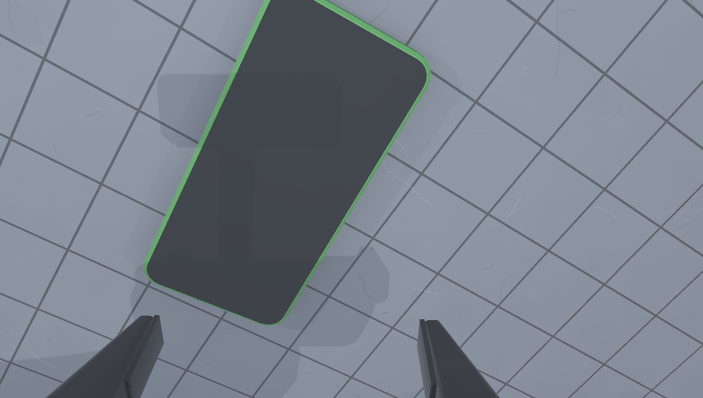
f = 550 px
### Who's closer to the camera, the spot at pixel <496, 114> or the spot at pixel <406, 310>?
Weighing the spot at pixel <496, 114> against the spot at pixel <406, 310> for camera distance, the nearer is the spot at pixel <496, 114>.

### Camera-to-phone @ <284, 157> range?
Looking through the camera, the phone @ <284, 157> is about 0.235 m away.

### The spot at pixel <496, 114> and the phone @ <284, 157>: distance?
Taking depth into account, the spot at pixel <496, 114> and the phone @ <284, 157> are 0.094 m apart.

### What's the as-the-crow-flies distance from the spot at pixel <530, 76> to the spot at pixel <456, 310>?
The estimated distance from the spot at pixel <456, 310> to the spot at pixel <530, 76> is 0.125 m.

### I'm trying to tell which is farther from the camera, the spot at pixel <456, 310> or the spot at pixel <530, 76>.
Ranking the spot at pixel <456, 310> and the spot at pixel <530, 76> by depth, the farther comes out as the spot at pixel <456, 310>.

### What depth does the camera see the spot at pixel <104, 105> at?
The scene depth at the spot at pixel <104, 105> is 0.229 m.

